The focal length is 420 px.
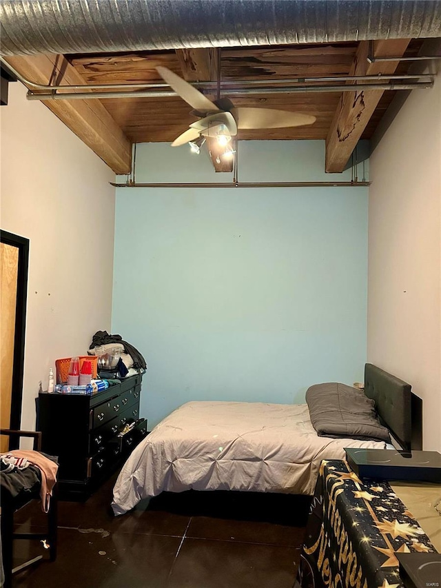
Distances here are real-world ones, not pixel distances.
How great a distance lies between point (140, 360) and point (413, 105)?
11.4ft

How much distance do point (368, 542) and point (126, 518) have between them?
2077 millimetres

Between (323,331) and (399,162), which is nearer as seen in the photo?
(399,162)

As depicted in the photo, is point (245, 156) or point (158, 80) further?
point (245, 156)

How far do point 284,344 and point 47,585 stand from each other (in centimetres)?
313

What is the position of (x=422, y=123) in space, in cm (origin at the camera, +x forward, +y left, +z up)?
(305, -145, 122)

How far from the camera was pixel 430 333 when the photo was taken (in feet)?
9.15

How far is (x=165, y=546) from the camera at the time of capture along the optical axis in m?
2.67

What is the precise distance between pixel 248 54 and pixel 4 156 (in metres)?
1.91

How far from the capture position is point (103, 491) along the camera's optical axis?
3441 mm

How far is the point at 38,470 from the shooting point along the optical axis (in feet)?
7.70

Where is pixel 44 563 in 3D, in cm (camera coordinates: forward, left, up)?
(244, 101, -155)

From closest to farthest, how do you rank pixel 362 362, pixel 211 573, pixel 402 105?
pixel 211 573, pixel 402 105, pixel 362 362

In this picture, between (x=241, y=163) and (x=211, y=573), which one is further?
(x=241, y=163)

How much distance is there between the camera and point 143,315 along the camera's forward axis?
16.1 ft

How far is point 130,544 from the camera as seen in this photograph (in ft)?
8.73

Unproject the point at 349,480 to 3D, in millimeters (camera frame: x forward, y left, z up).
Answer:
(1926, -587, -848)

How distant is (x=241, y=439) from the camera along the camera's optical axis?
3096 millimetres

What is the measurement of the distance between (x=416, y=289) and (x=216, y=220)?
8.10 feet

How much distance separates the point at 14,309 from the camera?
3064 millimetres

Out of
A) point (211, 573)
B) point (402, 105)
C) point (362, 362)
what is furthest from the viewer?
point (362, 362)

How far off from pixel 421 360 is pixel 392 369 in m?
0.71

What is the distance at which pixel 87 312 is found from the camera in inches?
170
